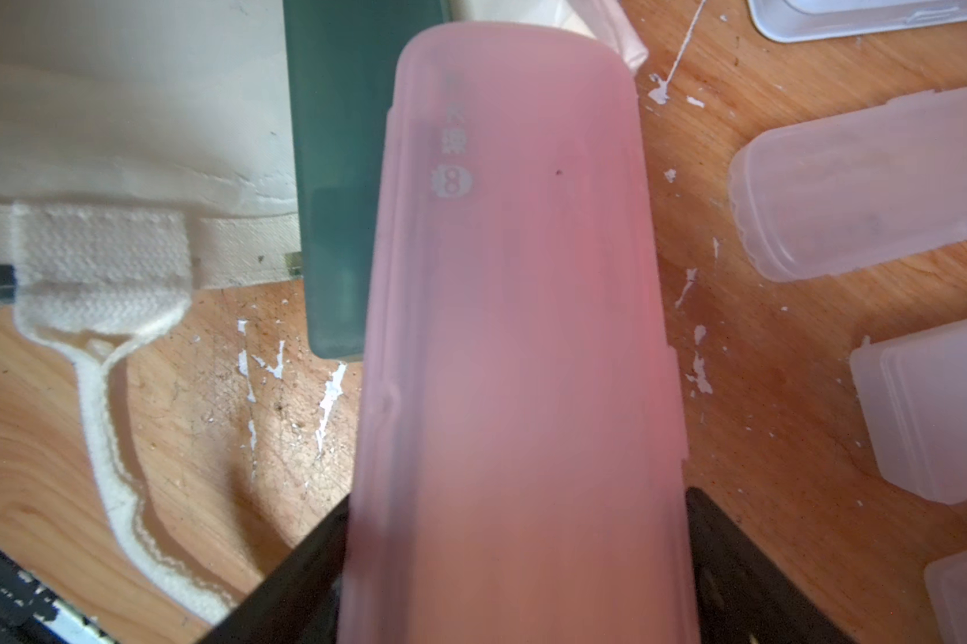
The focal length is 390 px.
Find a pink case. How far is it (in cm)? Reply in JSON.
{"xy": [858, 189], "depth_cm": 20.0}
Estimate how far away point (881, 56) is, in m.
0.23
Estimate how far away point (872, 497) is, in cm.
20.0
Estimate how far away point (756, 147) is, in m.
0.20
